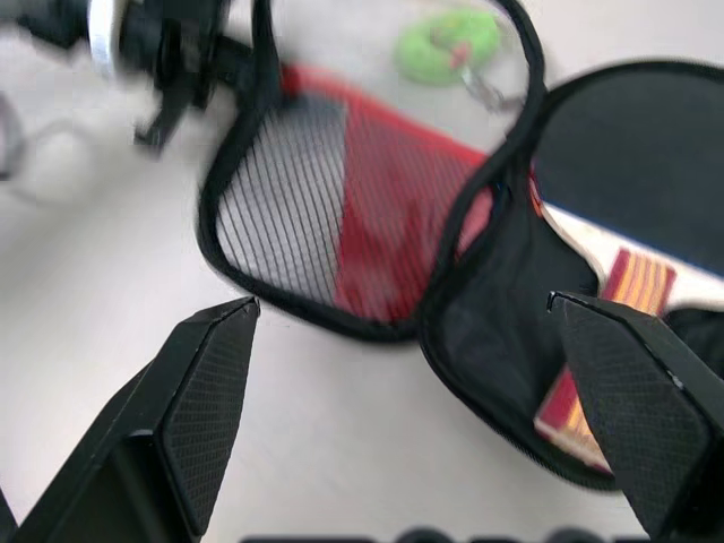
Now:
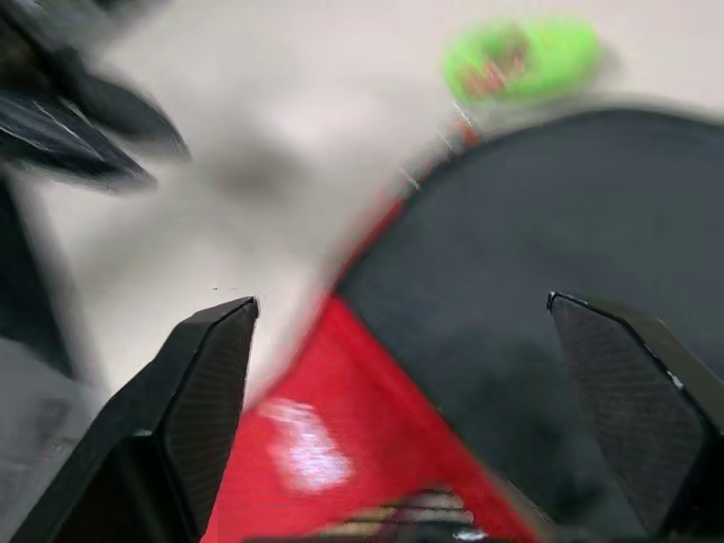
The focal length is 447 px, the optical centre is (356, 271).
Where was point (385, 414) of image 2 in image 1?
hidden
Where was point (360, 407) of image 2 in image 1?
hidden
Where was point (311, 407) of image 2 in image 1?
hidden
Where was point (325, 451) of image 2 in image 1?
hidden
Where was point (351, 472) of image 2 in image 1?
hidden
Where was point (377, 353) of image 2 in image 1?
hidden
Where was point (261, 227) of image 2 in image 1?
[129, 198]
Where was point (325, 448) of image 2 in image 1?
hidden
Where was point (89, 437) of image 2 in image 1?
on the gripper
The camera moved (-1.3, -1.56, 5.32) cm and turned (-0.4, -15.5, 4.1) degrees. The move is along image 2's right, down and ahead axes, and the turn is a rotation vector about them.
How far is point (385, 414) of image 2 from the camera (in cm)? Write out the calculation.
Same point in image 1: hidden, so can't triangulate
Depth ≈ 17.7 cm
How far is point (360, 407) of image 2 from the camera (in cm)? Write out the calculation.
Same point in image 1: hidden, so can't triangulate
Depth ≈ 18.1 cm
